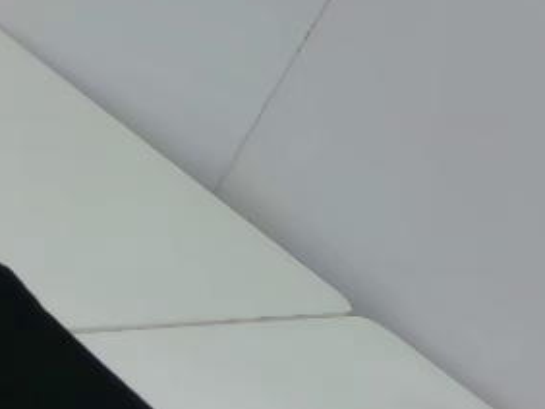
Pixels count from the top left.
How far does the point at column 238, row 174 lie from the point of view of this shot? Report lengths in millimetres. 1068 mm
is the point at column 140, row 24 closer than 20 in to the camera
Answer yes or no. No
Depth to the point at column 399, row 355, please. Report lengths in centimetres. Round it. 95 cm
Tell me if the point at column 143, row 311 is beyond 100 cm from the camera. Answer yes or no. No
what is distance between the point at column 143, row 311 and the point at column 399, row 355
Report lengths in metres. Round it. 0.28 m
